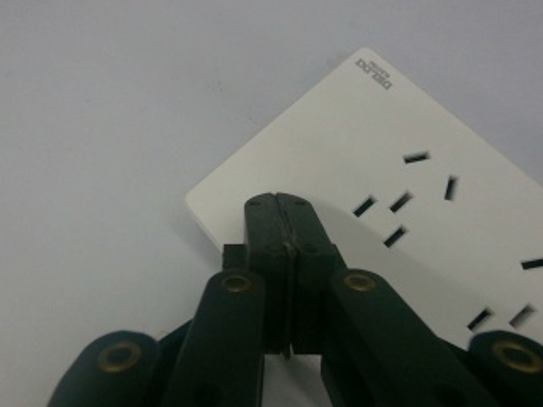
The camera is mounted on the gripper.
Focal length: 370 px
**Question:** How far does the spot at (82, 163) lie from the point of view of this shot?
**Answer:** 154 millimetres.

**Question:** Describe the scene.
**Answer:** A black gripper with brass-coloured joints reaches in from the bottom of the view. Beyond it, a flat white panel with dark socket-like slots and grey lettering near one corner lies on a plain, pale surface.

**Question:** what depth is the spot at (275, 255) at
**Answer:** 76 millimetres.

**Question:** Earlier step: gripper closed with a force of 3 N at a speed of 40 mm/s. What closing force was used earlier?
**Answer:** 3 N.

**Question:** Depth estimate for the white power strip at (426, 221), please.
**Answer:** 110 millimetres.

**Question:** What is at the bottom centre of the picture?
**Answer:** A black robot gripper.

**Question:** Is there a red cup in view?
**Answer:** No, there isn't.

